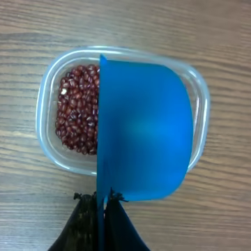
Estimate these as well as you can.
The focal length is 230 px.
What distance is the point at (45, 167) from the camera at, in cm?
Roughly 27.0cm

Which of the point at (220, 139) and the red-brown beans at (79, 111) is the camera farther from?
The point at (220, 139)

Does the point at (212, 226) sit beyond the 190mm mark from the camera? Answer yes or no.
Yes

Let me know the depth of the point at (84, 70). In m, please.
Roughly 0.222m

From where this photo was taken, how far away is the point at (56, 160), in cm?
Roughly 19.9cm

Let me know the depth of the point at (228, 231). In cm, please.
Roughly 32.4cm

